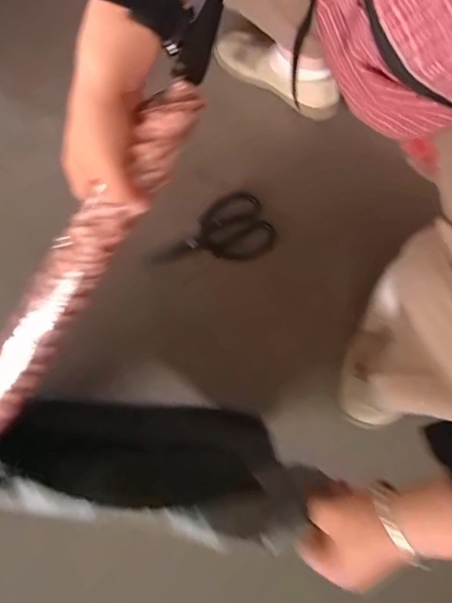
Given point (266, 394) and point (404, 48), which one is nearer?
point (404, 48)

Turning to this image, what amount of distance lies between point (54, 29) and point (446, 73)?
814 mm

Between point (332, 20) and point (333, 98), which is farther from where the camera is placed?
point (333, 98)

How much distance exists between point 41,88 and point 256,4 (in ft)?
1.588

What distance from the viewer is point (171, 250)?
0.667 metres

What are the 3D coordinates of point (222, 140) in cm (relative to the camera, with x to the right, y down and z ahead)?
(-0.7, -29.2, 72.6)

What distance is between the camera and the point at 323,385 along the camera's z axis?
61.4 centimetres

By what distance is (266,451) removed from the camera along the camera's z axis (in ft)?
1.807

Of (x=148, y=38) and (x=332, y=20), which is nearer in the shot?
(x=148, y=38)

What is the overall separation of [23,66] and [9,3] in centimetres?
11.3

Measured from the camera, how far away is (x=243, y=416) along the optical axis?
59.8cm

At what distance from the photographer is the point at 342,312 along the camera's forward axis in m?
0.646

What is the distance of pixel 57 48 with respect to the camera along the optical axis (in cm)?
76.0

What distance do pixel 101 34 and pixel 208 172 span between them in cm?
42.3

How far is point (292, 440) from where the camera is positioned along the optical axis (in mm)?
681

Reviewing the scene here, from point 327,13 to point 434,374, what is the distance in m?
0.343

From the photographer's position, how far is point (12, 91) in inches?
30.80

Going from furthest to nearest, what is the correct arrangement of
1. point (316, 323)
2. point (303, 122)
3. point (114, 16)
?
point (303, 122), point (316, 323), point (114, 16)

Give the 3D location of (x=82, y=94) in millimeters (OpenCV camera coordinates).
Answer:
(-118, -170, 321)

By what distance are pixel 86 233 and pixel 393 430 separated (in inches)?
19.39

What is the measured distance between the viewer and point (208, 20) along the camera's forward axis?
33.5cm

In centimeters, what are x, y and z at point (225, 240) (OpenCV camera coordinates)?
(-0.2, -10.3, 67.3)

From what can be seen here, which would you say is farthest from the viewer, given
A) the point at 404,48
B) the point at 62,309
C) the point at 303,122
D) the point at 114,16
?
the point at 303,122
